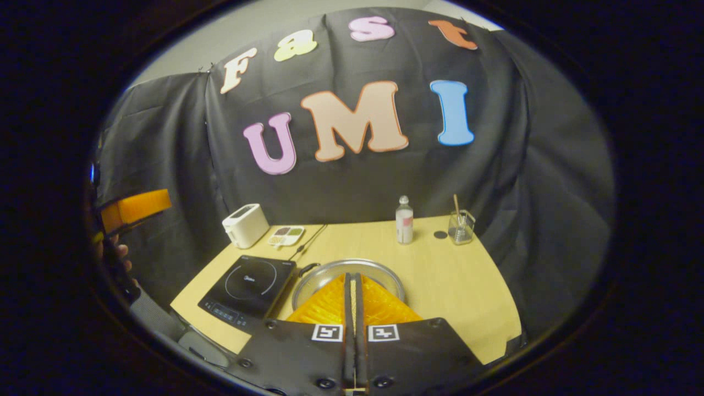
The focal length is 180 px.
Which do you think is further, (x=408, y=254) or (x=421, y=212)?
(x=421, y=212)

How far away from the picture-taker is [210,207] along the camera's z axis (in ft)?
2.52

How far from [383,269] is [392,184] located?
0.41m

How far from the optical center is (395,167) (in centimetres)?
66.9

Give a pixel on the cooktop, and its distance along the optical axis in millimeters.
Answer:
(247, 286), 397 millimeters

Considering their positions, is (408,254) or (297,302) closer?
(297,302)

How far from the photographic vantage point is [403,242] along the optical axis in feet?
2.02

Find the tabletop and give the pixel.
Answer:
[440,275]

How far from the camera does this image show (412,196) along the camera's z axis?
0.72 m

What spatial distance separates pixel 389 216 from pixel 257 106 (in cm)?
83.3

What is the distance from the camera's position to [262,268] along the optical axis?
477 millimetres

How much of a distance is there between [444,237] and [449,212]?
18.9 cm

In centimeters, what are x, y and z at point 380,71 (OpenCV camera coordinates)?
(10.6, -57.0, 49.1)

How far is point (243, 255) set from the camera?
543 millimetres

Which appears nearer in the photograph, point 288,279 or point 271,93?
point 288,279

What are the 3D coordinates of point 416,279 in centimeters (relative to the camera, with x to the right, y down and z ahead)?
(18.6, 25.6, 44.8)

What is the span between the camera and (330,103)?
0.58 meters

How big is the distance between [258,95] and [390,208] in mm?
845

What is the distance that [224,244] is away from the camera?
0.79m
